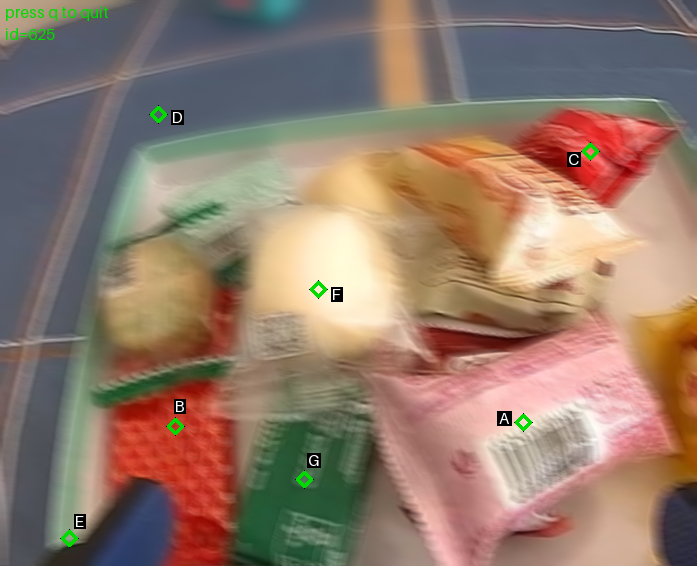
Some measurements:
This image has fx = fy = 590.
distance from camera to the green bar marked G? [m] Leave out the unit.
0.192
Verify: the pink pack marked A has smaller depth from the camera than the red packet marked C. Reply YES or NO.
YES
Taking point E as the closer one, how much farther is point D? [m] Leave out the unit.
0.175
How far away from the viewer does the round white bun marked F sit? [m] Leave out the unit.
0.195
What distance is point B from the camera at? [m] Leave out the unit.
0.225
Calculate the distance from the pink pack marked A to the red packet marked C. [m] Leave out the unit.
0.132
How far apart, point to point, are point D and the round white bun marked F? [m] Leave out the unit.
0.241
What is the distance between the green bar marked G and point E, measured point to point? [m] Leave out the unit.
0.100
